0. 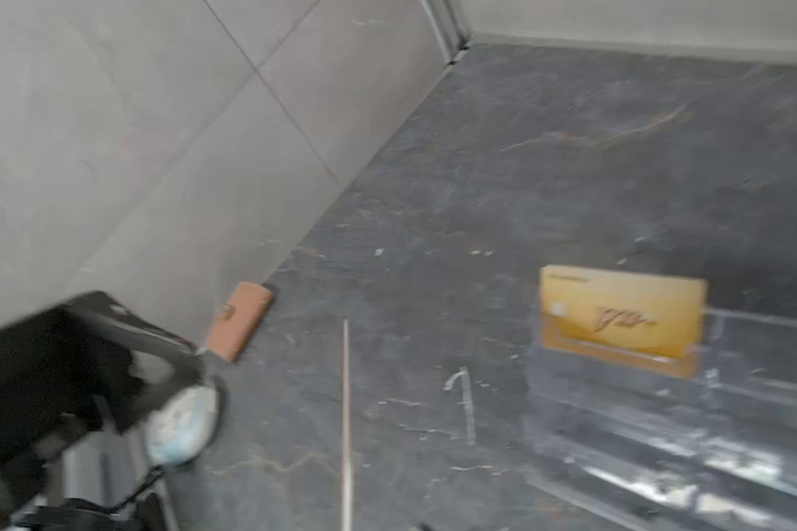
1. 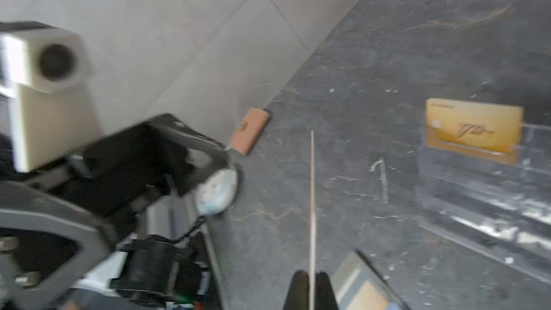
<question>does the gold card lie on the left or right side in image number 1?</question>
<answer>right</answer>
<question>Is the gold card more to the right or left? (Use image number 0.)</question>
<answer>right</answer>
